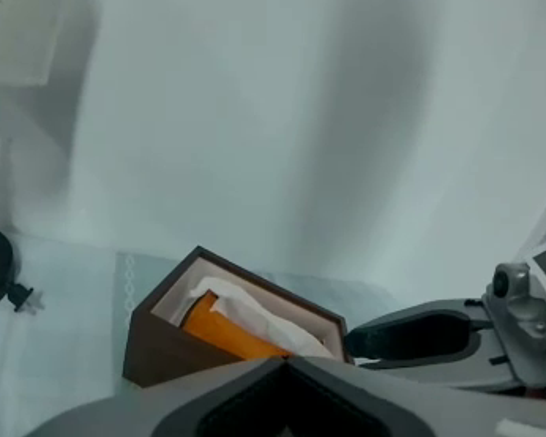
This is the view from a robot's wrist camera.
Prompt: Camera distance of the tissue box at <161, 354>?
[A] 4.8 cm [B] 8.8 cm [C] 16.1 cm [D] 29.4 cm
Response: [C] 16.1 cm

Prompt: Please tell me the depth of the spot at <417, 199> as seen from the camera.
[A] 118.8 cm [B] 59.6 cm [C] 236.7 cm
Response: [B] 59.6 cm

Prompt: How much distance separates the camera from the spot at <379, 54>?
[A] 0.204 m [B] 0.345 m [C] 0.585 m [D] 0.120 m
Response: [B] 0.345 m

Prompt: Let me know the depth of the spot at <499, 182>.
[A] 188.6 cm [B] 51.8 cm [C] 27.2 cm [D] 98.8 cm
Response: [B] 51.8 cm

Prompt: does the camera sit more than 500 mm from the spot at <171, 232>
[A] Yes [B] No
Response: [B] No

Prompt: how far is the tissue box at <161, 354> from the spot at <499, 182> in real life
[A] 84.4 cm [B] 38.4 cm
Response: [A] 84.4 cm

